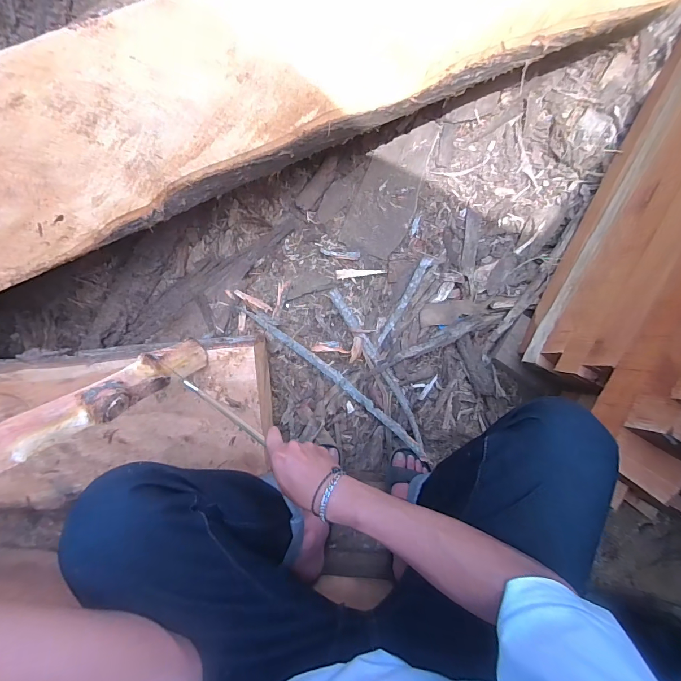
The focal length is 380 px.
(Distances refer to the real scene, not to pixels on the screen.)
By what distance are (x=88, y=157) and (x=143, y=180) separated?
0.264ft

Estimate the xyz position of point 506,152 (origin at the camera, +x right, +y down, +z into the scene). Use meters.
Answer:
(0.407, -0.463, 0.933)

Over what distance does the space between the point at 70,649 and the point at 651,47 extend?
149.6 centimetres

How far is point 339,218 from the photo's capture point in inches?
36.74

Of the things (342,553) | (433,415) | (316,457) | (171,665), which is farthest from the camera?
(433,415)

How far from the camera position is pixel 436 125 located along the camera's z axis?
3.019ft

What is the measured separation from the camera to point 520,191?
3.042 feet

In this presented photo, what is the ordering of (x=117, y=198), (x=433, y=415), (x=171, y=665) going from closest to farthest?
(x=171, y=665), (x=117, y=198), (x=433, y=415)

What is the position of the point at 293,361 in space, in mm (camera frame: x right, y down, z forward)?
(-115, 50, 923)

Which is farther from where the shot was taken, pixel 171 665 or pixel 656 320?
pixel 656 320

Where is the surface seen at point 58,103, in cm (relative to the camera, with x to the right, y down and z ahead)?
(-41.7, -35.1, 56.2)

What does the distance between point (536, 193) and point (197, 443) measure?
0.957m

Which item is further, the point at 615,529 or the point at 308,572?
the point at 615,529

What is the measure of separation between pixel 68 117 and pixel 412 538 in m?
0.753

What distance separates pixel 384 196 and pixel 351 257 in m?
0.170

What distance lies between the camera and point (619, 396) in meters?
0.496

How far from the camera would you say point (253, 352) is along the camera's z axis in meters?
0.717

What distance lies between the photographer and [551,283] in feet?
2.766

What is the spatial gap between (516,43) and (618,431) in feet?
2.403

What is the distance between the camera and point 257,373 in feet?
2.413

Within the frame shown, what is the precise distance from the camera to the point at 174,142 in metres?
0.627

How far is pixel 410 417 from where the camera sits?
0.905 m

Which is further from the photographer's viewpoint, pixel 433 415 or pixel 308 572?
pixel 433 415
